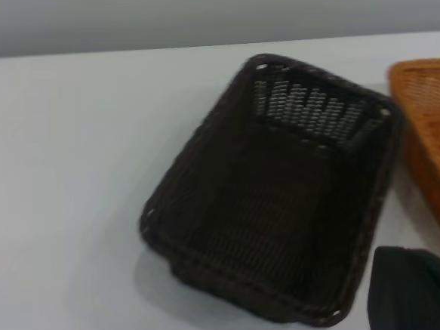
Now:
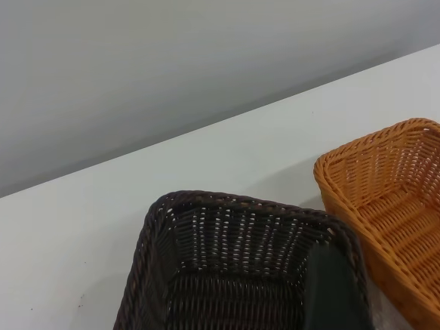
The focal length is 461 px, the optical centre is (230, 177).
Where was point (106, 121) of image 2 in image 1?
out of view
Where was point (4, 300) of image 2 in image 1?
[147, 74]
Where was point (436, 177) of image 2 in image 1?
out of view
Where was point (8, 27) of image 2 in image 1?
out of view
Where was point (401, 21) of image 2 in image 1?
out of view
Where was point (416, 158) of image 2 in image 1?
out of view
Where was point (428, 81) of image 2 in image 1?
out of view
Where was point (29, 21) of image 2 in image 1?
out of view
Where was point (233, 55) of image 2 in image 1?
out of view
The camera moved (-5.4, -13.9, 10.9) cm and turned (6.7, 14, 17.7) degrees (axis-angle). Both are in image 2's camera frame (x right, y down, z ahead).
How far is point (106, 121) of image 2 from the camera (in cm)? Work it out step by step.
In image 1: out of view, so can't triangulate
Depth by eye: about 70.7 cm
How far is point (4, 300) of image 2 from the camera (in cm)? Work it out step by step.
In image 1: (147, 74)
Lens distortion: small
With the camera's turn undone = (147, 74) rotated by (-6.7, -14, -17.7) degrees = (5, 173)
Disparity in y = 173 - 300 = -127 px
Pixels from centre = 173 - 177 = -4 px
Depth = (focal length * move down - pixels from centre * move ahead) / disparity = (461 * (-13.9) - (-4) * 10.9) / (-127) = (-6407.9 - (-43.6)) / (-127) = -6364.3 / (-127) = 50.1 cm
